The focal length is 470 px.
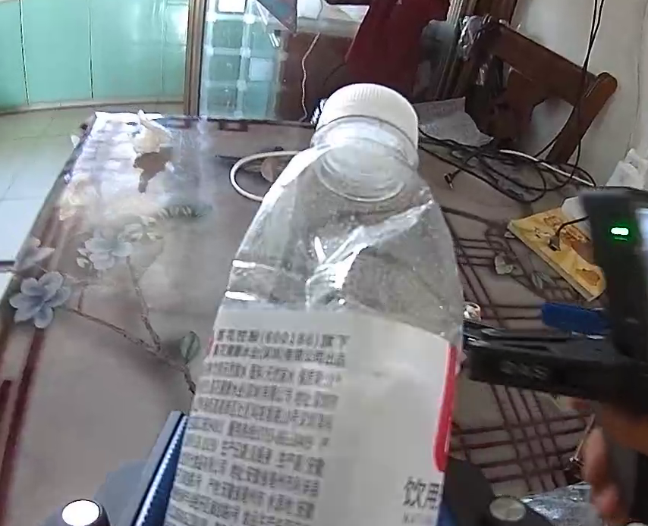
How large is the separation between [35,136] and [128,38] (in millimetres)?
732

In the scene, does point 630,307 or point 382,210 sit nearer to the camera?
point 382,210

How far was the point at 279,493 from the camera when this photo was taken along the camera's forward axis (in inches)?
2.81

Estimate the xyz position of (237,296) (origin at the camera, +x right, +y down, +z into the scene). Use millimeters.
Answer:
(-18, 7, 95)

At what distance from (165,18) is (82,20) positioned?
465mm

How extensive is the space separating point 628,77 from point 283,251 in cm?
90.3

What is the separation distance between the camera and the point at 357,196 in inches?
4.23

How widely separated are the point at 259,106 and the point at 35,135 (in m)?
1.59

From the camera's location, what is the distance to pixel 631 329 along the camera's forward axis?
179mm

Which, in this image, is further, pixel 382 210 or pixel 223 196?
pixel 223 196

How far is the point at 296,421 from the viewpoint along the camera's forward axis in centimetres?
7.6

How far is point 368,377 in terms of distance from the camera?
0.259 feet

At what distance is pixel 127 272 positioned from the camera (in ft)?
1.34

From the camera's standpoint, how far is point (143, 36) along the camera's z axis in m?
2.20

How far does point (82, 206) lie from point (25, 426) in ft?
0.90

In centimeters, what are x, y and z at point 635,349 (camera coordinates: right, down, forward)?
(14.3, 3.6, 17.6)

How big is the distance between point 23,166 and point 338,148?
88.87 inches

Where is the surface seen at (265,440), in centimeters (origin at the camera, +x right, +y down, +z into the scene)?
(-1.0, 3.1, 7.6)

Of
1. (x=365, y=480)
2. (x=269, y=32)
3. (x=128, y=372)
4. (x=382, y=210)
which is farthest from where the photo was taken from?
(x=269, y=32)

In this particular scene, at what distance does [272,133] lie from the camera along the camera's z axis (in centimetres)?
67.1

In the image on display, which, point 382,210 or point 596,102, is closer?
point 382,210

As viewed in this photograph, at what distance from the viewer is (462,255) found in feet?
1.72

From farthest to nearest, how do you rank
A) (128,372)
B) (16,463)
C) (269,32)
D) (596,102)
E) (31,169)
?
(31,169)
(269,32)
(596,102)
(128,372)
(16,463)
